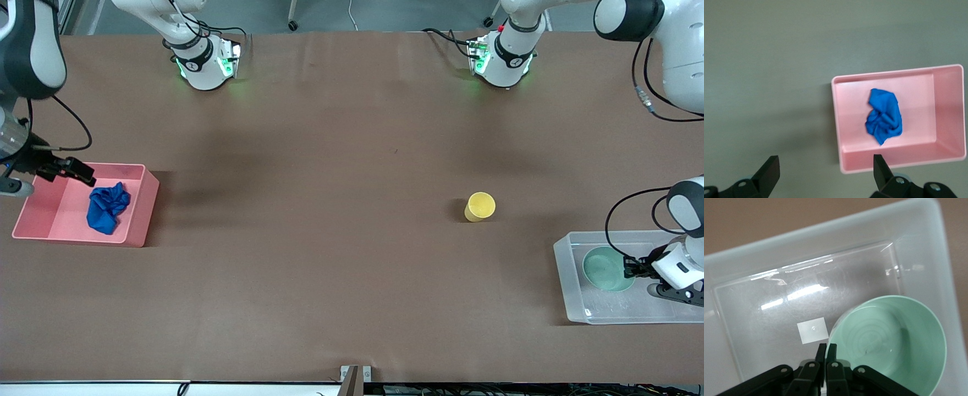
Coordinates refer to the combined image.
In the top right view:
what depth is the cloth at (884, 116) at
43.9 centimeters
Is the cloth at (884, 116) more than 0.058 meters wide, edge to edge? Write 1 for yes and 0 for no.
1
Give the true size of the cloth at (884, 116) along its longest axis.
15.8 centimeters
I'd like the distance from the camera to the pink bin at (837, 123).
39.8 centimeters
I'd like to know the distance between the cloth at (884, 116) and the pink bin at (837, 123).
13.5 centimeters
